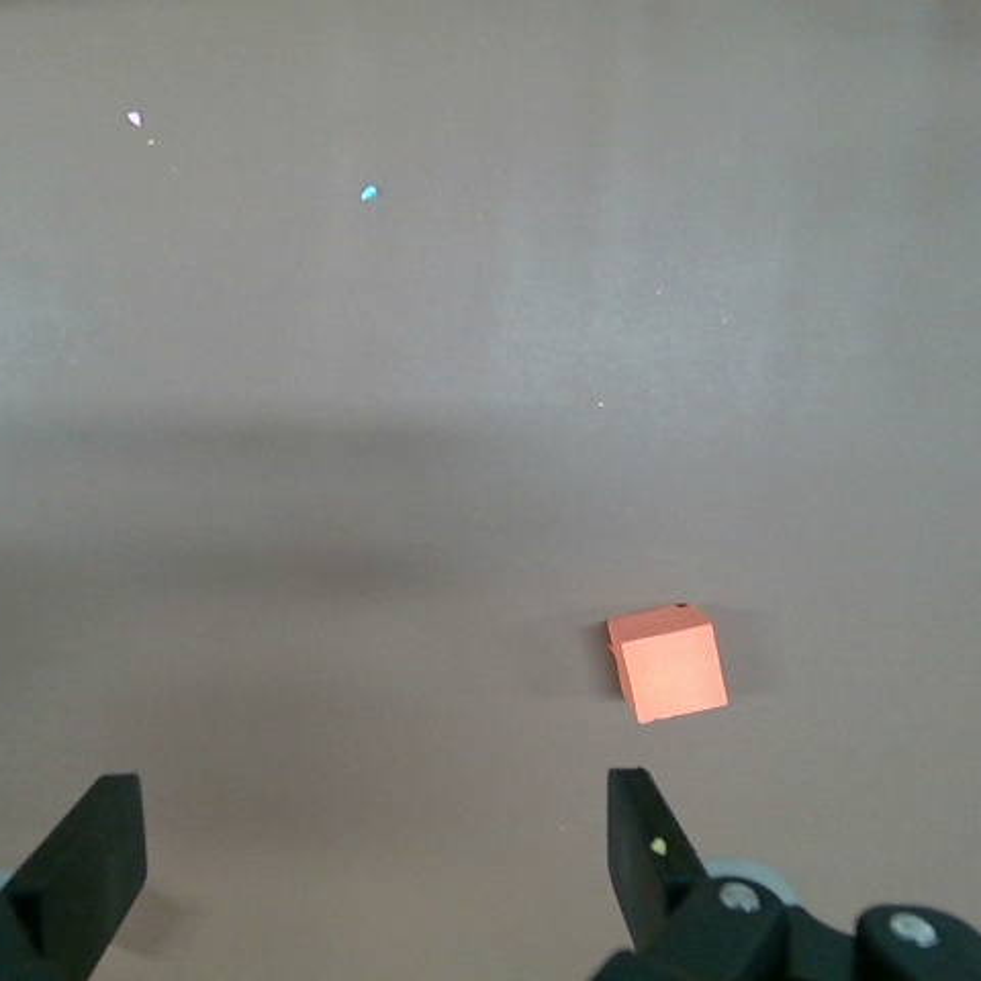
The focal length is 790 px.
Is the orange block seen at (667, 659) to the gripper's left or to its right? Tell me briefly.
right
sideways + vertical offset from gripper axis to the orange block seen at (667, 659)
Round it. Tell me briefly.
Move 7 inches right and 4 inches down.
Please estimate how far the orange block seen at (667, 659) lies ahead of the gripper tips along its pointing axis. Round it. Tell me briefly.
It's 14 inches.
